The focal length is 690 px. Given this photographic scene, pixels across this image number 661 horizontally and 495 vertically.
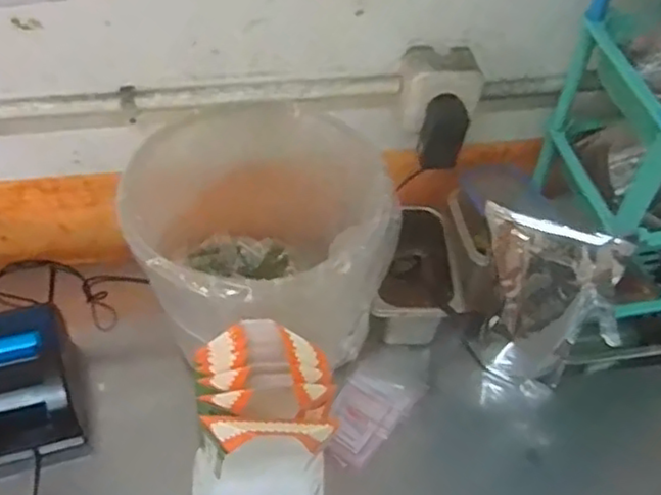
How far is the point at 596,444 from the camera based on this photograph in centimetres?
101.8

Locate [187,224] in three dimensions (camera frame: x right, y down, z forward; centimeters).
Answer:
(-16.6, -2.4, 80.7)

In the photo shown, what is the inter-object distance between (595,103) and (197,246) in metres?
0.51

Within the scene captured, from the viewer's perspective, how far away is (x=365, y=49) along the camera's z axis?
0.76 metres

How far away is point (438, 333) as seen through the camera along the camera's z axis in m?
0.85

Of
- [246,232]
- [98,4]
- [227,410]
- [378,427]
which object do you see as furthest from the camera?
[246,232]

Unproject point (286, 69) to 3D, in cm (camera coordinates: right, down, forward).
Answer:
(-4.6, -18.5, 75.8)

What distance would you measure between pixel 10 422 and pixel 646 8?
76.7 centimetres

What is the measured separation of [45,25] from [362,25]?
30.9 centimetres

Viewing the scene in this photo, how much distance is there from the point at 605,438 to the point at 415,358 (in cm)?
39.4

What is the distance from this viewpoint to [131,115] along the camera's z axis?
2.473 feet

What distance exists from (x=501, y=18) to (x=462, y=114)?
103 mm

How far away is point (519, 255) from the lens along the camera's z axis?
2.458 feet

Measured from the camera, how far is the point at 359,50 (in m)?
0.76

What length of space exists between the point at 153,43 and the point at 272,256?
0.27 meters

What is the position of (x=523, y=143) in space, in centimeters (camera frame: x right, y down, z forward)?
(24.6, -12.8, 89.3)

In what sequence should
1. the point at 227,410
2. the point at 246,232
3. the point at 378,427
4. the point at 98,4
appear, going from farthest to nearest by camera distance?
the point at 246,232 → the point at 378,427 → the point at 98,4 → the point at 227,410

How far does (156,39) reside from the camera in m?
0.72

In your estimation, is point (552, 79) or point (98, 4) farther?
point (552, 79)

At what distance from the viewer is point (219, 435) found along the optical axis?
0.48 m

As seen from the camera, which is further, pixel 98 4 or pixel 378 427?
pixel 378 427

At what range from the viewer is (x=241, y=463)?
64.7 cm
